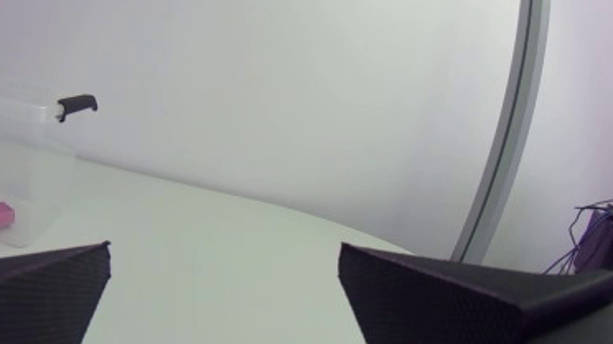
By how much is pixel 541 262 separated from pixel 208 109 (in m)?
1.234

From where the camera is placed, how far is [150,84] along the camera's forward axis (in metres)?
0.708

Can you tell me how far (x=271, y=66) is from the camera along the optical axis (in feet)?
2.477

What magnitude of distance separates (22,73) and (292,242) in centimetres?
68.0

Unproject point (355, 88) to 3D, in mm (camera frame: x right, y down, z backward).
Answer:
(111, -182, -810)

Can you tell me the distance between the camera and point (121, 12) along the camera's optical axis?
650 millimetres

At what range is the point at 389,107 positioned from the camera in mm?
841

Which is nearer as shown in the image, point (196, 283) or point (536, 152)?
point (196, 283)

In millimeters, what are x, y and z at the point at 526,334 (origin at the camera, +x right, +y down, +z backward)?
(33, 23, -44)

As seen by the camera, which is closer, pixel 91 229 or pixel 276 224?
pixel 91 229

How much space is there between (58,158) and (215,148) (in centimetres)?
40.6

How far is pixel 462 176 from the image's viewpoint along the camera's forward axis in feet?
3.092

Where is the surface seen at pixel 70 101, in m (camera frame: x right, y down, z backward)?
(-0.263, -0.080, -0.356)

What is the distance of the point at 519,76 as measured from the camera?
647 mm

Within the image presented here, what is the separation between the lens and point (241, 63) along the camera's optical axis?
739 mm

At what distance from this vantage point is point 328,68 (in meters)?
0.784

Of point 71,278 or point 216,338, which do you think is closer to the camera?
point 71,278

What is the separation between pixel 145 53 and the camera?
0.687 meters

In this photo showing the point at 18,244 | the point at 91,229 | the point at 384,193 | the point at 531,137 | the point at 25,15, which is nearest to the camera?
the point at 18,244

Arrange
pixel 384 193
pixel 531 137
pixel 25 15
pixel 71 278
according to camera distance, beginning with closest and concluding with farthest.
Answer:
pixel 71 278 → pixel 25 15 → pixel 384 193 → pixel 531 137

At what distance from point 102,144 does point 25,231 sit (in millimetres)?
416

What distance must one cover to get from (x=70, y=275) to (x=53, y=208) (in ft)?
1.468

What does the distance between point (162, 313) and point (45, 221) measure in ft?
0.690
